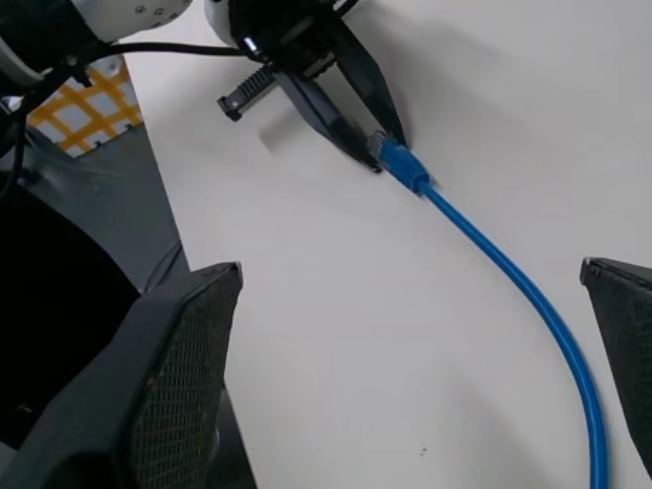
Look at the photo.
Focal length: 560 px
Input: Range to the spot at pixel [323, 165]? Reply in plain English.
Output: The distance between the lens and the spot at pixel [323, 165] is 28.8 cm.
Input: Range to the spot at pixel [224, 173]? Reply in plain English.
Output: The distance between the lens and the spot at pixel [224, 173] is 32.6 cm.
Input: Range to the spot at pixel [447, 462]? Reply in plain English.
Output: The distance between the lens and the spot at pixel [447, 462] is 18.0 cm.
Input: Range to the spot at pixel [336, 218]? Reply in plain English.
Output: The distance between the lens and the spot at pixel [336, 218] is 26.5 cm.
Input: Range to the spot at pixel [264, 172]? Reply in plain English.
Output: The distance between the lens and the spot at pixel [264, 172] is 31.0 cm.
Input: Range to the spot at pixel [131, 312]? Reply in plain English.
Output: The distance between the lens and the spot at pixel [131, 312] is 7.7 cm.
